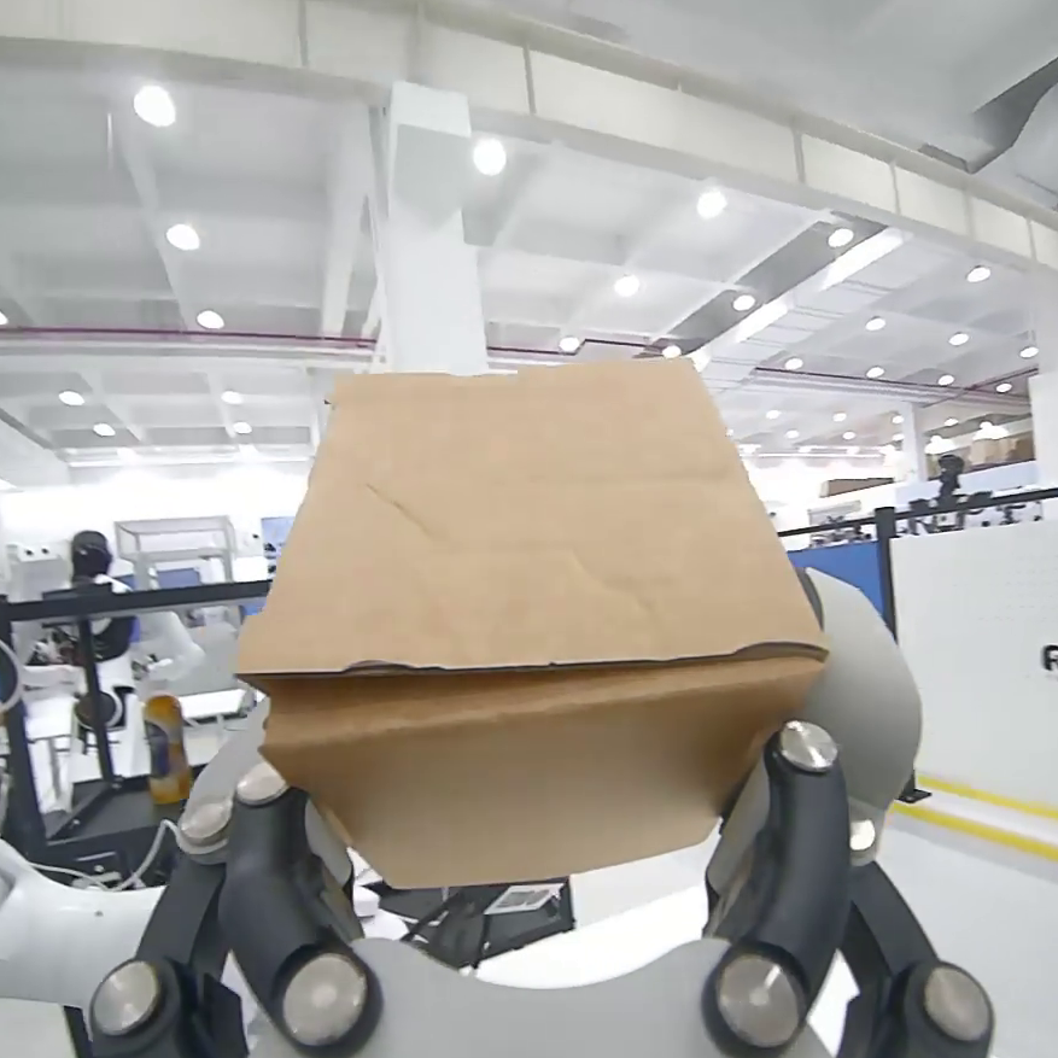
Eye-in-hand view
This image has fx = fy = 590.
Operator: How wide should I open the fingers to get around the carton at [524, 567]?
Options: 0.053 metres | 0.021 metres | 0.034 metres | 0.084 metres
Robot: 0.084 metres
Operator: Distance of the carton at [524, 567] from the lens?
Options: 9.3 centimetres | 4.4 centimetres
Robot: 9.3 centimetres
